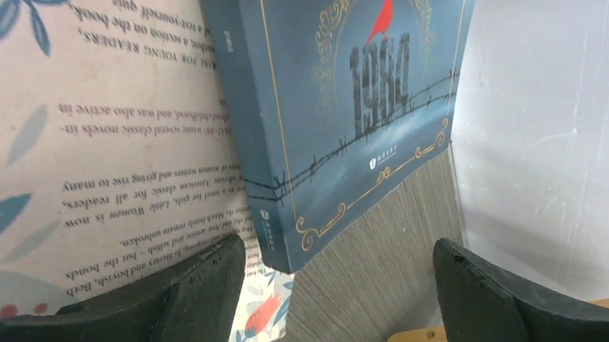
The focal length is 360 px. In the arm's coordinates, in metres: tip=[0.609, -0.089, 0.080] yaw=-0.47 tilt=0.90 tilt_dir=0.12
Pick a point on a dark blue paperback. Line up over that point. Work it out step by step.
Dark blue paperback: pixel (341, 65)
Spot straight below the gripper: (324, 239)
Offset right in the image ≈ 0.013 m
Offset up in the image ≈ 0.068 m
Image right, in the arm's axes = (cos(yaw), sin(yaw)) = (cos(-0.47), sin(-0.47)) = (0.892, -0.453)
Image up, in the arm's axes = (-sin(yaw), cos(yaw)) = (0.453, 0.892)
Move = offset right * image right + offset up * image up = 0.013 * (0.892, -0.453) + 0.068 * (0.453, 0.892) = (0.042, 0.055) m
New position = tip + move = (0.609, -0.089) + (0.042, 0.055) = (0.651, -0.034) m
Distance to move = sqrt(0.042^2 + 0.055^2) = 0.069 m
Lined up before the move (within 0.02 m)? 0.069 >= 0.02, so no
